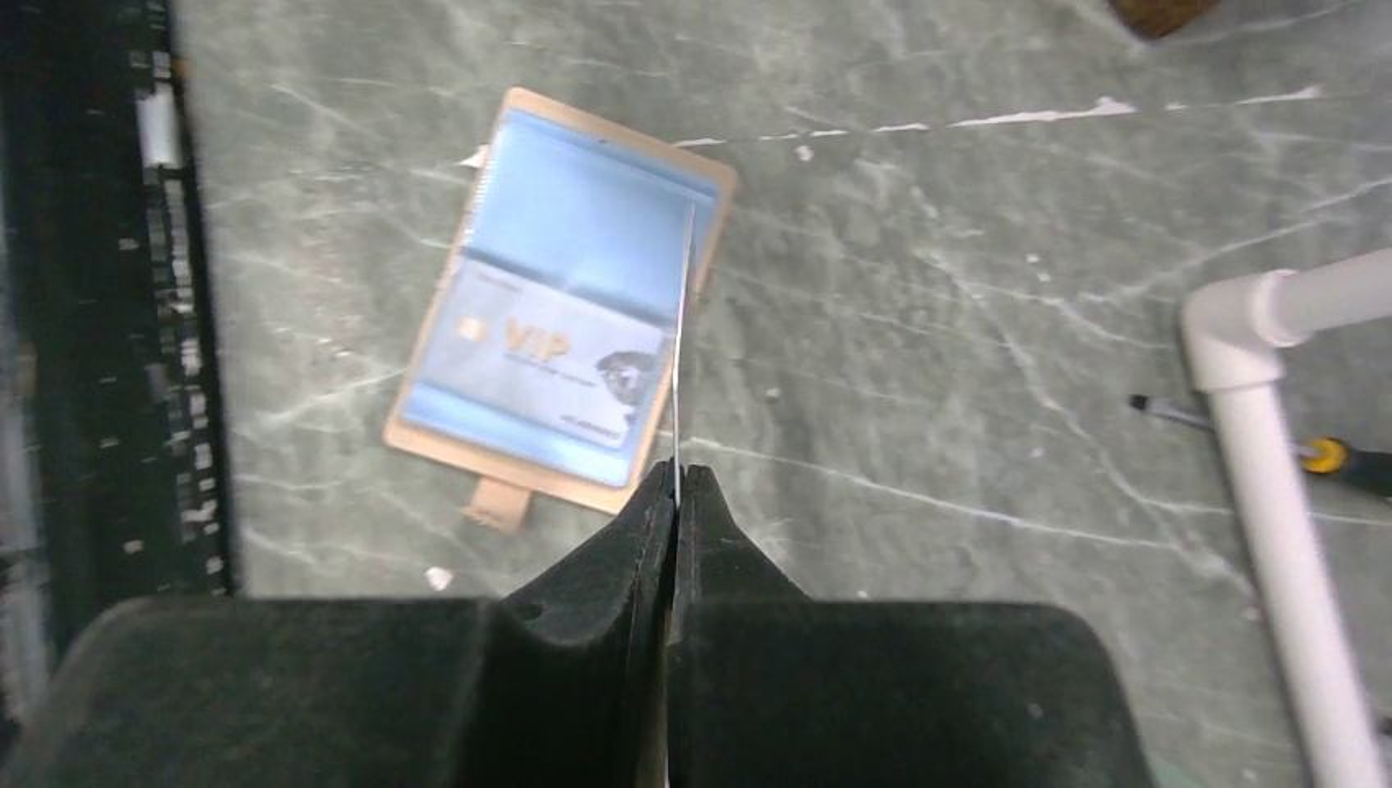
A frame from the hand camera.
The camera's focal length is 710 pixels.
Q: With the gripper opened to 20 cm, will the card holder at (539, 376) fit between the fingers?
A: yep
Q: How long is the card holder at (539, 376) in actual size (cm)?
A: 17.7 cm
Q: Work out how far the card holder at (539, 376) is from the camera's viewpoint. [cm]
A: 29.5 cm
